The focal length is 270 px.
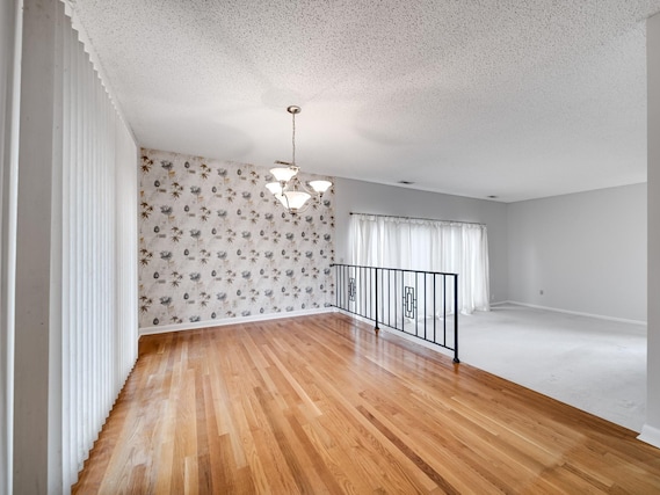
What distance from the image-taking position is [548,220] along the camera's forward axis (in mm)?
6122

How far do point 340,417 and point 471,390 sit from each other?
3.65 ft

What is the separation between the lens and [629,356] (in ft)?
10.5

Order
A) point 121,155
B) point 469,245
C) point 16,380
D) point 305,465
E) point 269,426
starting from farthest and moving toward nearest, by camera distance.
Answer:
point 469,245
point 121,155
point 269,426
point 305,465
point 16,380

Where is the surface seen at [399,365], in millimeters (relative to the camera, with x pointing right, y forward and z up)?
(666, 2605, -1131)

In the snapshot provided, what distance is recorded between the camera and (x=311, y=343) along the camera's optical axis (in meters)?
3.19

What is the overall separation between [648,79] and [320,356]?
307 centimetres

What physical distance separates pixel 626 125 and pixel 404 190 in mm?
3100

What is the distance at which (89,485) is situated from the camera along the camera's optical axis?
1.30 metres

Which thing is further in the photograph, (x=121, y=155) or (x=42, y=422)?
(x=121, y=155)

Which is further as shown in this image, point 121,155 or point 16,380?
point 121,155

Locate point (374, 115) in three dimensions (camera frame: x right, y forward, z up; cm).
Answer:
(42, 257, 125)

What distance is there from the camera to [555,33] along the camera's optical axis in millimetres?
1587

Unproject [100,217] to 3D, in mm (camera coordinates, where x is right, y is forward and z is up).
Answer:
(-1446, 1713, 190)

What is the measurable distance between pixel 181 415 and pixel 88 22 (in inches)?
96.1

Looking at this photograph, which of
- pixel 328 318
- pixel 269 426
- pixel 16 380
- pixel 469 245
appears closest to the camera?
pixel 16 380

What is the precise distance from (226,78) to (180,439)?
2411 millimetres

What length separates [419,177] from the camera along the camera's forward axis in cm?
481

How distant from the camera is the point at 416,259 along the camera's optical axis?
18.0 feet

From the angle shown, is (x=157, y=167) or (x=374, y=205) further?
(x=374, y=205)

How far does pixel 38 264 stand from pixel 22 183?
13.1 inches

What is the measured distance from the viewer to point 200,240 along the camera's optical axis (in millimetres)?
3823

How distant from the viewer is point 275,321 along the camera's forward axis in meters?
4.14
